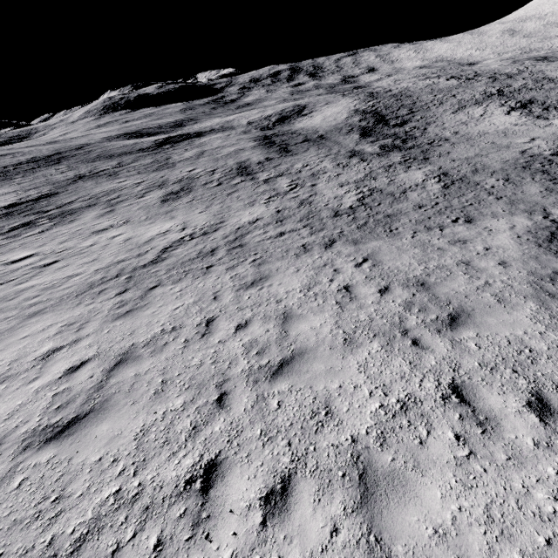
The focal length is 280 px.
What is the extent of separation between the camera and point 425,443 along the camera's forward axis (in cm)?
393

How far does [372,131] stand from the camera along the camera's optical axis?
126 ft

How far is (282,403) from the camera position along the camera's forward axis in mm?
4941

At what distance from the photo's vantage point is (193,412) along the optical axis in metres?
5.04

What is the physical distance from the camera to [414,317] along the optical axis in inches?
264

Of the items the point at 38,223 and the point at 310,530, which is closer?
the point at 310,530

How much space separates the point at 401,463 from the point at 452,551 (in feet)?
3.06

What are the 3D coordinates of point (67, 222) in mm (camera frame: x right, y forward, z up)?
(-16376, 21609, 4356)

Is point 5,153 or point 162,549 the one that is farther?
point 5,153

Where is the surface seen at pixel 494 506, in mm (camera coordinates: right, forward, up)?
(2458, 3178, -2587)

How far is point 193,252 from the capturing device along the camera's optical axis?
13.2 m

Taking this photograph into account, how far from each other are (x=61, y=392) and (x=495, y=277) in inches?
447

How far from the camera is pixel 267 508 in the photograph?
3.50 metres

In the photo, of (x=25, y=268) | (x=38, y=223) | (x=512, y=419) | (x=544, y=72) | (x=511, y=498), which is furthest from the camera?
(x=544, y=72)

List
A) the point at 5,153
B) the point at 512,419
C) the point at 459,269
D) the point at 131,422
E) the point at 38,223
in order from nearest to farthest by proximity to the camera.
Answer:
1. the point at 512,419
2. the point at 131,422
3. the point at 459,269
4. the point at 38,223
5. the point at 5,153

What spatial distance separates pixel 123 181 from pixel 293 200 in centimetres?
2274

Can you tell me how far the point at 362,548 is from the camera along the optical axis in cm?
301

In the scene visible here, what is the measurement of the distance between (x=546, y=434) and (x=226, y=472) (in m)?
4.47

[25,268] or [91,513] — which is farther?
[25,268]

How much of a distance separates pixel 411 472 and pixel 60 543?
14.8 ft

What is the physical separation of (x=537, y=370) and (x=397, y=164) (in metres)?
22.7

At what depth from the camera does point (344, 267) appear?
9.75 meters

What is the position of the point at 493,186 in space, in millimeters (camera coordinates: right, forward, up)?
(13204, 17141, 5705)
